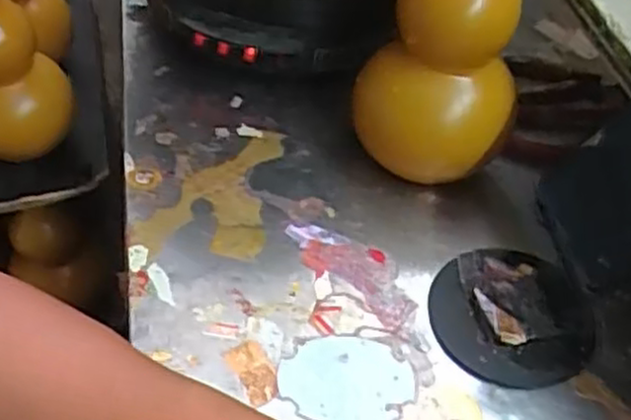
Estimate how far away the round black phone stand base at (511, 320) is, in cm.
43.0
